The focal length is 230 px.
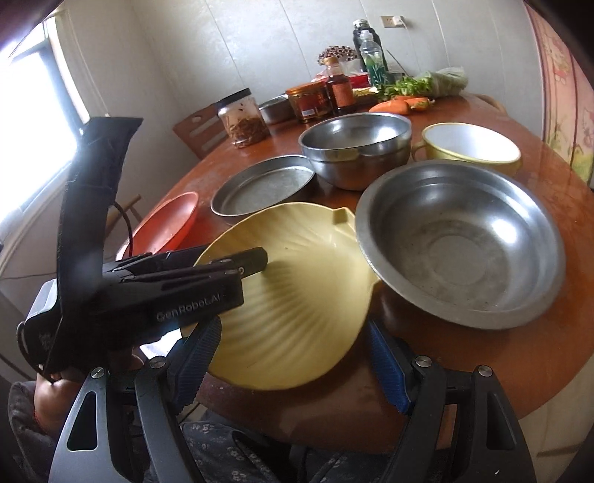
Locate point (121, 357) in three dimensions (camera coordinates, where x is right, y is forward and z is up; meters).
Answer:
(-0.084, 0.080, -0.051)

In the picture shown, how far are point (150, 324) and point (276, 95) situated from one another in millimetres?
1404

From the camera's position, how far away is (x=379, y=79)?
1.731ft

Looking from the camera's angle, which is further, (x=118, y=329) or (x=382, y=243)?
(x=382, y=243)

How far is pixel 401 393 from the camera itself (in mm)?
63

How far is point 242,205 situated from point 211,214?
5.4cm

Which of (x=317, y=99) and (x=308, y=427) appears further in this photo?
(x=317, y=99)

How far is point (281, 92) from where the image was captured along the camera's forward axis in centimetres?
108.9

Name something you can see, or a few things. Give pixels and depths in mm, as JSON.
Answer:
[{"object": "shallow steel bowl", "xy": [460, 242], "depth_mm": 143}, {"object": "yellow dish", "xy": [297, 301], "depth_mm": 153}]

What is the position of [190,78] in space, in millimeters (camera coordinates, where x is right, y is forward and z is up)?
(-668, 1054, 1141)

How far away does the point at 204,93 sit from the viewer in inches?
44.95

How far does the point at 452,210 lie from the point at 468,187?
0.99 inches

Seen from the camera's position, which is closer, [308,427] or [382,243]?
[308,427]

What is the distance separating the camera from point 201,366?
84mm

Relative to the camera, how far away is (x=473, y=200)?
14.1cm

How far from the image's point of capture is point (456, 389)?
2.19 inches

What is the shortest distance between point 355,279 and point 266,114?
60.7cm

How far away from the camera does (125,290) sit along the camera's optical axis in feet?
0.278
